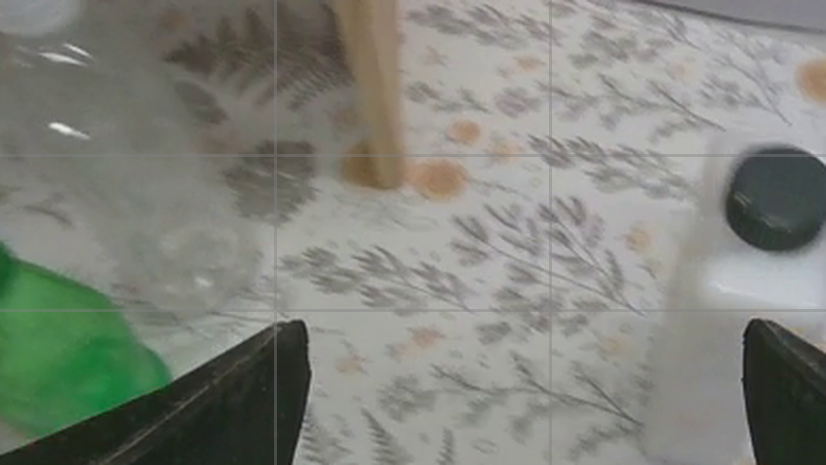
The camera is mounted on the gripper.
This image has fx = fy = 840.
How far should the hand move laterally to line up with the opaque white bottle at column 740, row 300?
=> 68 mm to the right
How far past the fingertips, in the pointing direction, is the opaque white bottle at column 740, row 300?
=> about 74 mm
